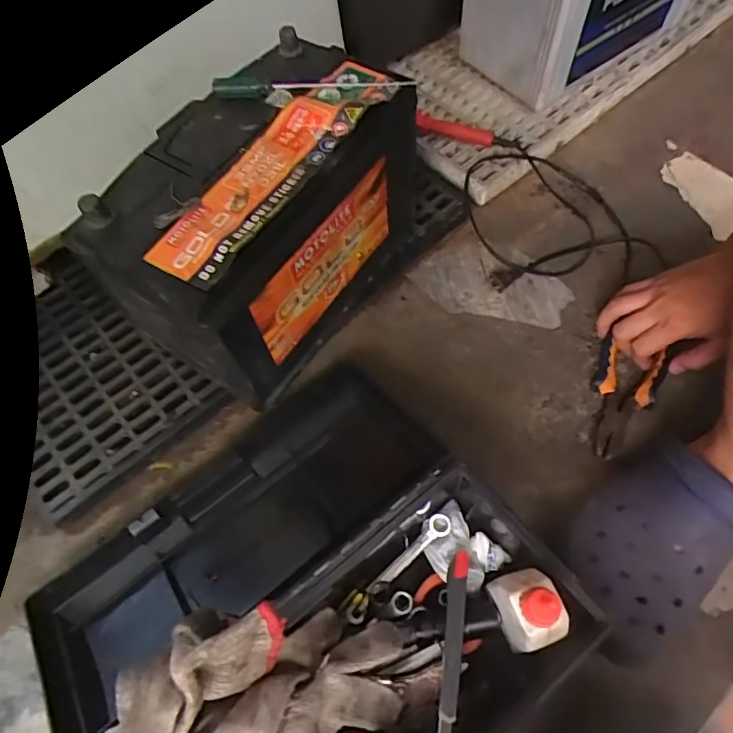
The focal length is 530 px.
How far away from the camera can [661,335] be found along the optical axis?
528mm

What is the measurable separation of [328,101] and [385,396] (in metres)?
0.30

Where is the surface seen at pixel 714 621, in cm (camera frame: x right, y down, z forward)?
(30.9, 22.6, 47.1)

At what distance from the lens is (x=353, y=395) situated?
57.9 cm

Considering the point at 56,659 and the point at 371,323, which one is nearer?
the point at 56,659

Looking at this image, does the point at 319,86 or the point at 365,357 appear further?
the point at 365,357

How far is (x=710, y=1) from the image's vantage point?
812mm

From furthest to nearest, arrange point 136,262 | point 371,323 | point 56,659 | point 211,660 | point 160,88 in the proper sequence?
1. point 371,323
2. point 160,88
3. point 56,659
4. point 136,262
5. point 211,660

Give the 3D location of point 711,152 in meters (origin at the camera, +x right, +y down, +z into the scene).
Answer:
(0.467, -0.290, 0.719)

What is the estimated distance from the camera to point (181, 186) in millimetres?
440

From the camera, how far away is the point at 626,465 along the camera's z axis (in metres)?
0.52

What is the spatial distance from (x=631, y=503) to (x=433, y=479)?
18.2 centimetres

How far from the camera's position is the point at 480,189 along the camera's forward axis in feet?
2.21

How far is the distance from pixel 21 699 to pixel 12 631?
0.06m

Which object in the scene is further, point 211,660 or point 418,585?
point 418,585

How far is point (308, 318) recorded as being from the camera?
534 mm

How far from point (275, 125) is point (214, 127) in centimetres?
6.1

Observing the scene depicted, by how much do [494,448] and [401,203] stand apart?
0.957 feet

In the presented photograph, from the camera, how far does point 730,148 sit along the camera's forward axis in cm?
71.6

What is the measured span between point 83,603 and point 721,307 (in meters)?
0.66

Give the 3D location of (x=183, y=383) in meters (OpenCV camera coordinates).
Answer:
(-0.202, 0.019, 0.588)

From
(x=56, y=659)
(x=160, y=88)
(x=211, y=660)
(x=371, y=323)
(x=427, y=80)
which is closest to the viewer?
(x=211, y=660)

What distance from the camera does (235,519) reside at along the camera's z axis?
53.6cm
